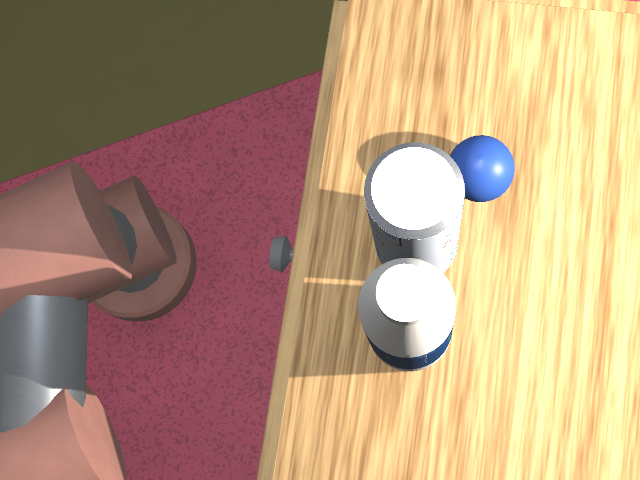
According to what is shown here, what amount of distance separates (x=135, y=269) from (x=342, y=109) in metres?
0.30

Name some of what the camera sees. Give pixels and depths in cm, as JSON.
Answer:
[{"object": "can", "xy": [415, 204], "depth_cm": 51.4}]

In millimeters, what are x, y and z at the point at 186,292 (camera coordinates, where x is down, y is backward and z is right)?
(53, -1002, -136)

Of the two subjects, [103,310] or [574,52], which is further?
[103,310]

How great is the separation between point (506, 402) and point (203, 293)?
45.9cm

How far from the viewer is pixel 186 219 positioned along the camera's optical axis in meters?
1.03

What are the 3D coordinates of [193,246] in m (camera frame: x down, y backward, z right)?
(0.007, -1.011, -0.130)

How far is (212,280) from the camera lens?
1.01 m

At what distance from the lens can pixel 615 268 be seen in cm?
62.9

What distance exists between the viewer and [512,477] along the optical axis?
1.991 feet

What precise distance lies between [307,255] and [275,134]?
1.302 ft

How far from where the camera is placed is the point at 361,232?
65.1 cm

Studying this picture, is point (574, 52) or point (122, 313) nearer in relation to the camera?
point (574, 52)

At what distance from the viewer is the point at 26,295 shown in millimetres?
645

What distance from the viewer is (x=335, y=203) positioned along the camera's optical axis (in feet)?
2.16

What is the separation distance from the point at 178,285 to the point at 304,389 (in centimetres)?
37.3

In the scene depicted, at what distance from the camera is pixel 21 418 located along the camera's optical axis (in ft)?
2.12

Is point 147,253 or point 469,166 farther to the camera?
point 147,253
